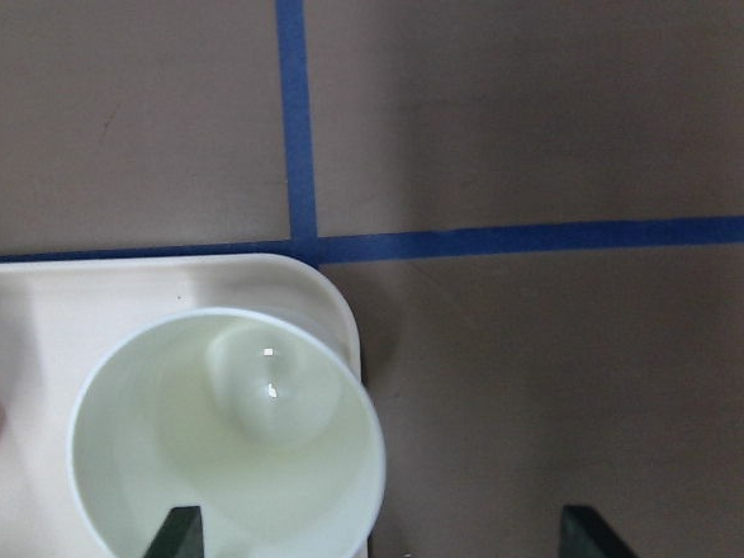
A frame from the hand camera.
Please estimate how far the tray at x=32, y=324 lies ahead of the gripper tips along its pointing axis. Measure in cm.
6.7 centimetres
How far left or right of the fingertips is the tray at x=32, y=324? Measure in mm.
130 millimetres to the left
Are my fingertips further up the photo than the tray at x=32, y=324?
no
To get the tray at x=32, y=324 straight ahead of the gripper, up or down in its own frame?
up
